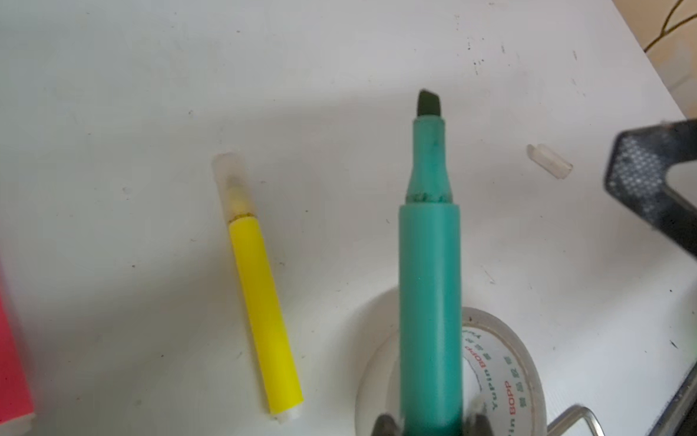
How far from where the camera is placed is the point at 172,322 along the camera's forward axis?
0.692 ft

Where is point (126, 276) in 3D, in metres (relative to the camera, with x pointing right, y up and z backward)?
(-0.100, -0.026, -0.213)

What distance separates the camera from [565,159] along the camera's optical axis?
34.3 centimetres

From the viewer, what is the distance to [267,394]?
20.4 centimetres

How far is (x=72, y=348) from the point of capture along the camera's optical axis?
0.649ft

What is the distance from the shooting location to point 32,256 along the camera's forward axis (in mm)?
207

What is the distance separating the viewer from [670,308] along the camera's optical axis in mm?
315

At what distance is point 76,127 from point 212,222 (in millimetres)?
77

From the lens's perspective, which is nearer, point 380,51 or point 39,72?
point 39,72

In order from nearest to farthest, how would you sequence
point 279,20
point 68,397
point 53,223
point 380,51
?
point 68,397 < point 53,223 < point 279,20 < point 380,51

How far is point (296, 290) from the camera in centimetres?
23.2

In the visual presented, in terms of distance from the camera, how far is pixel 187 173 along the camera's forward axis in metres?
0.240

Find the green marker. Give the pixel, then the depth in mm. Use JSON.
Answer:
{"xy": [429, 290], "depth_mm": 86}

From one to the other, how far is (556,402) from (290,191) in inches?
8.72

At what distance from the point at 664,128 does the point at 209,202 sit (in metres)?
0.215

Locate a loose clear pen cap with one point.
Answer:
(549, 160)

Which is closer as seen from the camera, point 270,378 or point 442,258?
point 442,258

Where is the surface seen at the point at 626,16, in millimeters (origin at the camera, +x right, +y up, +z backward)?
(439, 300, -546)

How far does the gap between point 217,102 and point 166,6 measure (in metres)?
0.068
